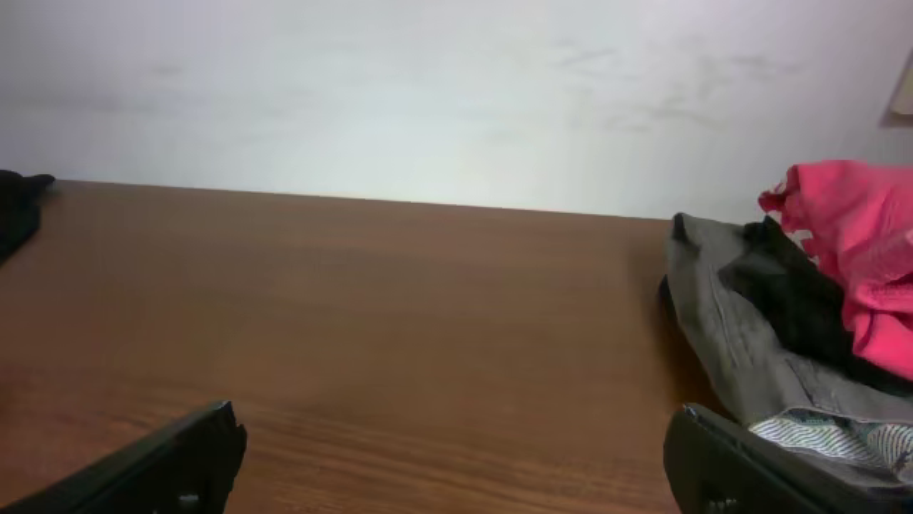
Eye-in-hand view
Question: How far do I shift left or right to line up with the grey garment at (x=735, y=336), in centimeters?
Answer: I'd say 18.6 cm to the right.

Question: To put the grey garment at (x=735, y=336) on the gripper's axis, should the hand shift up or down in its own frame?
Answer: Go down.

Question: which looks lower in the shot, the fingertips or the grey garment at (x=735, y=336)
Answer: In the shot, the fingertips appear lower than the grey garment at (x=735, y=336).

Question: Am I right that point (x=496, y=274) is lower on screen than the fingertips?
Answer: No.

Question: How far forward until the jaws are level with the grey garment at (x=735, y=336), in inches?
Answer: Close to 7.2 in.

